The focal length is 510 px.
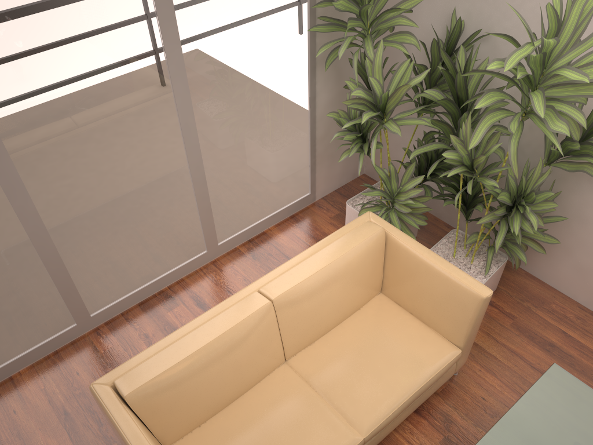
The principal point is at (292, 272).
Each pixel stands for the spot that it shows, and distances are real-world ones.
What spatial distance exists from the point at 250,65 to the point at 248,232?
50.0 inches

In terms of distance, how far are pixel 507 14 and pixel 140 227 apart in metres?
2.51

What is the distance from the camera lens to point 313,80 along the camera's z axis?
352 cm

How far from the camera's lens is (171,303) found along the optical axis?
3597 mm

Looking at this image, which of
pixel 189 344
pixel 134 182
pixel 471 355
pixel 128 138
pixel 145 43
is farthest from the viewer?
pixel 471 355

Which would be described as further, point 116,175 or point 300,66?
point 300,66

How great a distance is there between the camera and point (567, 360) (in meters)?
3.18

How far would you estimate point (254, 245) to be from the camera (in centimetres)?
398

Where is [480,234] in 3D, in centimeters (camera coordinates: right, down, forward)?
(117, -23, 317)

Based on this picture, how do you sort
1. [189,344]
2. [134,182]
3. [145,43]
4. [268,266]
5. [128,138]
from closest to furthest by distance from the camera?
[189,344]
[145,43]
[128,138]
[134,182]
[268,266]

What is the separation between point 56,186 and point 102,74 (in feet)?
2.10

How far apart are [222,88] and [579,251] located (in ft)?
8.14

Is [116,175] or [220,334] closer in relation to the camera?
[220,334]

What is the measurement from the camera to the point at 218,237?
377 cm

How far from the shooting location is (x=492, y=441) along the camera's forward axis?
2251mm

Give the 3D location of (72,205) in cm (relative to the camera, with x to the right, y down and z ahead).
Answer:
(-123, -37, 285)

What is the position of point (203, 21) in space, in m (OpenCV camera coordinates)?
(-0.48, -1.35, 2.76)

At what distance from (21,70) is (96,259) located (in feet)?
3.90

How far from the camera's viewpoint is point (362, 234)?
2799mm

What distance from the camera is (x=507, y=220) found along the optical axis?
3.20 metres

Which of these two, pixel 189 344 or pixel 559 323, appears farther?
pixel 559 323

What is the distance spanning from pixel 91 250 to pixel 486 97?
2.33 metres

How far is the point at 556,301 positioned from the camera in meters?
3.51
